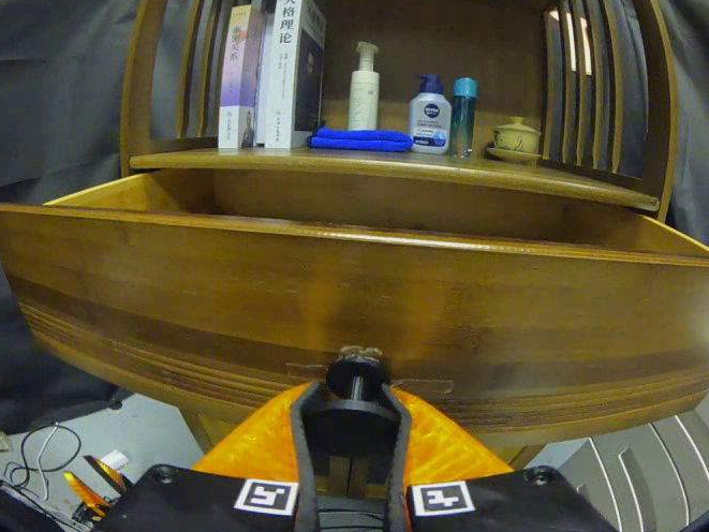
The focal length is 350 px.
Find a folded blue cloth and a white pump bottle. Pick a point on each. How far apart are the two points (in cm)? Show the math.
Folded blue cloth: pixel (360, 139), depth ≈ 43.7 cm
White pump bottle: pixel (363, 90), depth ≈ 46.5 cm
Offset across the image ≈ 10.4 cm
Depth offset = 46.5 − 43.7 = 2.8 cm
Straight-line distance = √(offset across the image² + depth offset²) = √(10.4² + 2.8²) = 10.8 cm
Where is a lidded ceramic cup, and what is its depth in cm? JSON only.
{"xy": [517, 136], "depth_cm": 46.7}
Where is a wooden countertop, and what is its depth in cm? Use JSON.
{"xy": [576, 182], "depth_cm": 26.6}
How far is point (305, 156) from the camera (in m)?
0.296
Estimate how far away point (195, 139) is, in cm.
41.1
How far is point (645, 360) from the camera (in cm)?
13.5
